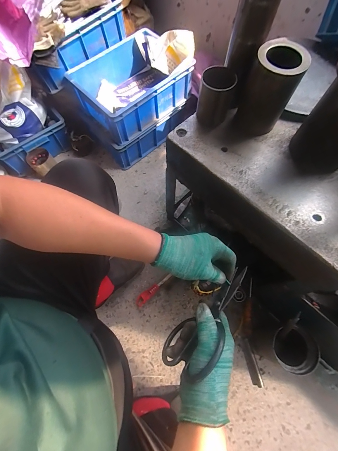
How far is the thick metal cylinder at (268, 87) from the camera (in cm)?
43.0
